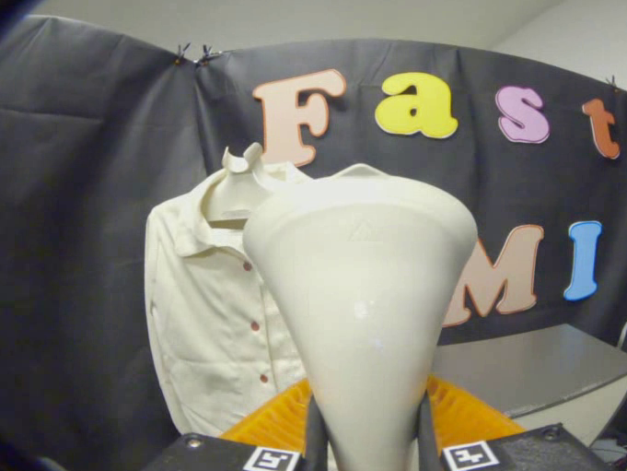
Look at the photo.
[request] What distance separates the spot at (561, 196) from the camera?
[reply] 57.5 cm.
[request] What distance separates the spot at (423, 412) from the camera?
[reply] 8.5 cm.
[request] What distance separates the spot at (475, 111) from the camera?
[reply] 60.1 cm.
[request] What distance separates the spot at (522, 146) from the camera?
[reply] 58.5 cm.
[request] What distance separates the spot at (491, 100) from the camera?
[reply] 59.1 cm.
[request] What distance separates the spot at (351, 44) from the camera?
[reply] 64.8 cm.
